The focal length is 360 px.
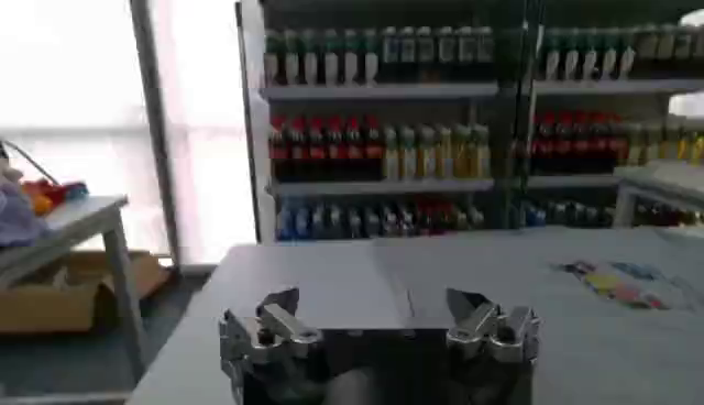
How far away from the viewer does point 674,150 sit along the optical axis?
4.762 feet

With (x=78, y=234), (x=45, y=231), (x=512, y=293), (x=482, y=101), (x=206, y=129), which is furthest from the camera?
(x=206, y=129)

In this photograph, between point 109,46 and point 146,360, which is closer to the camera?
point 146,360

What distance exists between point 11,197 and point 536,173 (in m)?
1.59

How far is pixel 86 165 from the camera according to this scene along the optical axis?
197.7 cm

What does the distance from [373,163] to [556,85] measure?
0.74 m

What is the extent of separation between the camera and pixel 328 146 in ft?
4.53

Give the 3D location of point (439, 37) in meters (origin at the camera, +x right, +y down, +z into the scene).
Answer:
(0.322, -0.631, 1.347)

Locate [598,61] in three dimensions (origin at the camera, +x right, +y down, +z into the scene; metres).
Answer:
(0.955, -0.567, 1.396)

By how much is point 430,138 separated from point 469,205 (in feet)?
1.26

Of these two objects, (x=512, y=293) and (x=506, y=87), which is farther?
(x=506, y=87)

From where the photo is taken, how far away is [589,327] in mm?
412

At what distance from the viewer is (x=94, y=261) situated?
2003 millimetres

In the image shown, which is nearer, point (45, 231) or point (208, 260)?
point (45, 231)

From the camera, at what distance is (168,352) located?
38.2 centimetres

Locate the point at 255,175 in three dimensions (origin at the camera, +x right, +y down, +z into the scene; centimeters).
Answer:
(-35.0, -11.4, 130.8)

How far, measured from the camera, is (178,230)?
2.07 meters

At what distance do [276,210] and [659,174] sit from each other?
1.38m

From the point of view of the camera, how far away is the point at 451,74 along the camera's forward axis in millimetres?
1404

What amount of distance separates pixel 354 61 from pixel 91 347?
1608 millimetres

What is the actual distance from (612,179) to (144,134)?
2.20m

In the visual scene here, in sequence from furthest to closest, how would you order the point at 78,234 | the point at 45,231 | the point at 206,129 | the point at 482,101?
the point at 206,129, the point at 482,101, the point at 78,234, the point at 45,231

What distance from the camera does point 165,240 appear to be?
2.10 m
